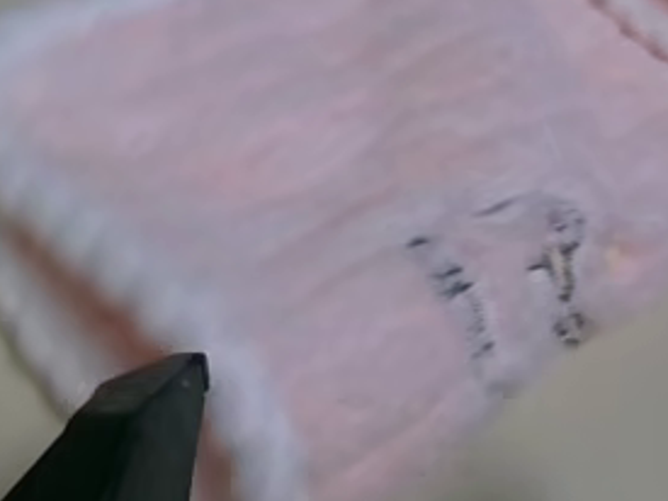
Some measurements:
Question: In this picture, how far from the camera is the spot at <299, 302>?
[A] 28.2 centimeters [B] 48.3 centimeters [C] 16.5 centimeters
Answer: C

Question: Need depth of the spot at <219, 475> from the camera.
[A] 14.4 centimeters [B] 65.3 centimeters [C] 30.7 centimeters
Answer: A

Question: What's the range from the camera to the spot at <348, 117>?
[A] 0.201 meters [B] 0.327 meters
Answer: A

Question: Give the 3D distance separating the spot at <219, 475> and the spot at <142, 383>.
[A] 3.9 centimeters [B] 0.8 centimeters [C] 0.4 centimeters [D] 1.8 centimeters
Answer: A

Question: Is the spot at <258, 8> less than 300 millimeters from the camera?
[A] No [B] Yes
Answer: B

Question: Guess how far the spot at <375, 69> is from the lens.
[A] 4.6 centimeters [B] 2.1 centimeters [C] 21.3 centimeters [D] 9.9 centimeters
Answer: C

